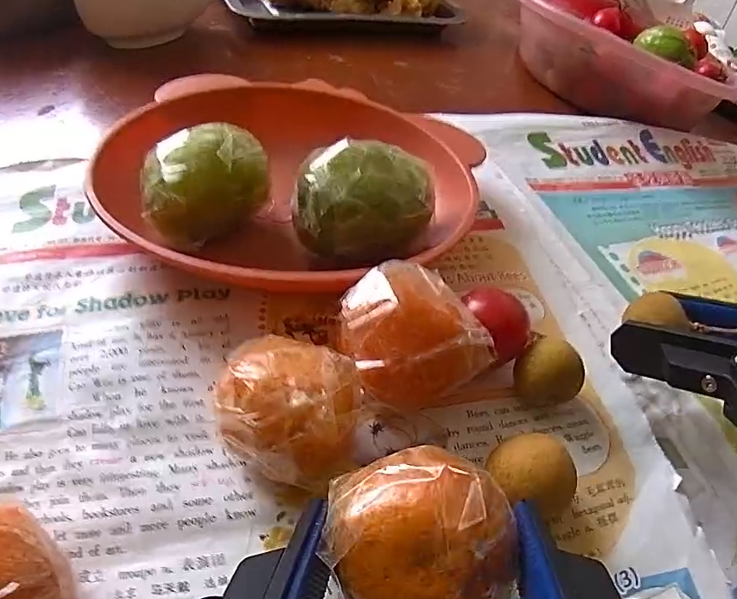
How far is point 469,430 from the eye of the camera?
163mm

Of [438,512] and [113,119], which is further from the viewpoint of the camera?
[113,119]

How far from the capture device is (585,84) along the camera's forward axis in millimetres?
351

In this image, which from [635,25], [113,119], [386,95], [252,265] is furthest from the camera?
[635,25]

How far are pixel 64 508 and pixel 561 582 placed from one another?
12.9cm

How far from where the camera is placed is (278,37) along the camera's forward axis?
1.240ft

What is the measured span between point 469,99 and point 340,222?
0.684ft

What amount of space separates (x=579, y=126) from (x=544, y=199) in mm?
96

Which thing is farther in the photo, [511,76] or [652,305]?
[511,76]

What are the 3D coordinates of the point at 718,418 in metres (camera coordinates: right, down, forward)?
(0.145, 0.045, 0.185)

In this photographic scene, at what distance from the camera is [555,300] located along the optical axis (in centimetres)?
21.3

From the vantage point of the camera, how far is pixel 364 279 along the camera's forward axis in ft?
0.51

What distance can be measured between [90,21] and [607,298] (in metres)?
0.38

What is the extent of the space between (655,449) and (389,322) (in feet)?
0.36

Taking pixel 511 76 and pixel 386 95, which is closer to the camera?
pixel 386 95

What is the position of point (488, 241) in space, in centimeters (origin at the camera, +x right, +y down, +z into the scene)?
(5.2, -2.6, 23.1)

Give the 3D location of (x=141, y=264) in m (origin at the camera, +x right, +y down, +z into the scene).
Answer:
(-0.086, -0.016, 0.191)

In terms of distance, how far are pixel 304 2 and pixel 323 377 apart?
1.386ft

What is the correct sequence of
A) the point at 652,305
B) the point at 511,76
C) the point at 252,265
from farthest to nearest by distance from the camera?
the point at 511,76 → the point at 252,265 → the point at 652,305

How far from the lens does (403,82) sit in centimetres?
34.5

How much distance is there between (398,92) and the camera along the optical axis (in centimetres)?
33.0

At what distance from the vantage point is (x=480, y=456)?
0.16 meters

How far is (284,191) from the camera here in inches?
9.05
